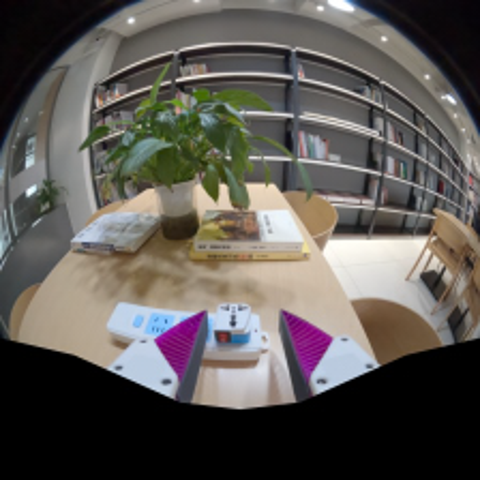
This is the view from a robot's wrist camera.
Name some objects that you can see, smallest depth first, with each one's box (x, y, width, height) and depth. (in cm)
1. white power strip: [107, 302, 163, 58]; 18.7 cm
2. yellow book: [189, 242, 122, 19]; 34.7 cm
3. white book: [195, 210, 109, 43]; 37.2 cm
4. white book: [71, 212, 90, 41]; 39.5 cm
5. wooden chair: [283, 191, 56, 60]; 72.7 cm
6. wooden chair: [86, 201, 40, 24]; 74.0 cm
7. white book: [328, 193, 21, 11]; 166.5 cm
8. white book: [343, 193, 19, 11]; 170.9 cm

